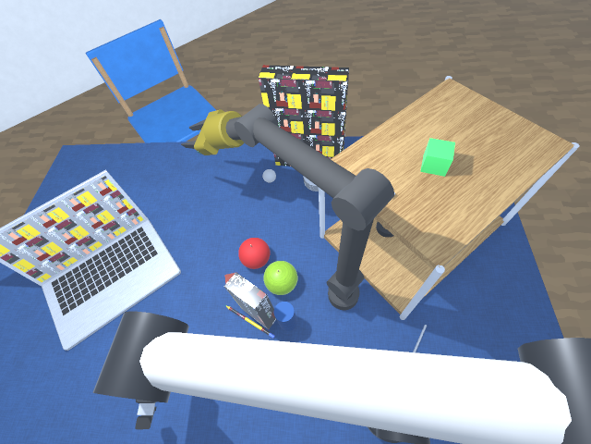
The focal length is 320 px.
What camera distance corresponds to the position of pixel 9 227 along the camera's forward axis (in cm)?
72.5

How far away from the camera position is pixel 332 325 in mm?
746

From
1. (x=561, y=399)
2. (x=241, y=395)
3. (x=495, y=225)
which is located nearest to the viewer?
(x=561, y=399)

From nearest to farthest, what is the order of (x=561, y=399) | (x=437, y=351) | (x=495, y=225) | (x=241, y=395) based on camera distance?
(x=561, y=399), (x=241, y=395), (x=437, y=351), (x=495, y=225)

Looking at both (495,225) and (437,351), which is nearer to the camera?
(437,351)

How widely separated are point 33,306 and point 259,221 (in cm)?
62.2

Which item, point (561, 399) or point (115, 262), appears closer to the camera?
point (561, 399)

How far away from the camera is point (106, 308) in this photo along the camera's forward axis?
31.54 inches

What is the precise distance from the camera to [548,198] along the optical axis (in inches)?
75.45

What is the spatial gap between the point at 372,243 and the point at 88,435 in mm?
760

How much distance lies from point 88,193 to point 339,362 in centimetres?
76.8

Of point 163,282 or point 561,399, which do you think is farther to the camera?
point 163,282

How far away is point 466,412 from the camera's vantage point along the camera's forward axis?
232mm

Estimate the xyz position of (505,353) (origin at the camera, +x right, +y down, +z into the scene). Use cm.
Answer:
(44.9, 28.1, 68.6)

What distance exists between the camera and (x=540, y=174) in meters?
0.57

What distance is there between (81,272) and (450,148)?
931mm

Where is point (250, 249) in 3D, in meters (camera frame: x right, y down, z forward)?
(-0.109, 0.066, 0.783)

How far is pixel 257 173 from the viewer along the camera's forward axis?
1.00 metres

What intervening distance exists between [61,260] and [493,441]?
97.4 centimetres

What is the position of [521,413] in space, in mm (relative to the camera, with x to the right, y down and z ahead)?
(155, 131, 220)

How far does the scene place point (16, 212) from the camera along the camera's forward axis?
220.6cm

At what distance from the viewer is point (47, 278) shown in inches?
33.38

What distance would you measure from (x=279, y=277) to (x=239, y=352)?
0.42 meters
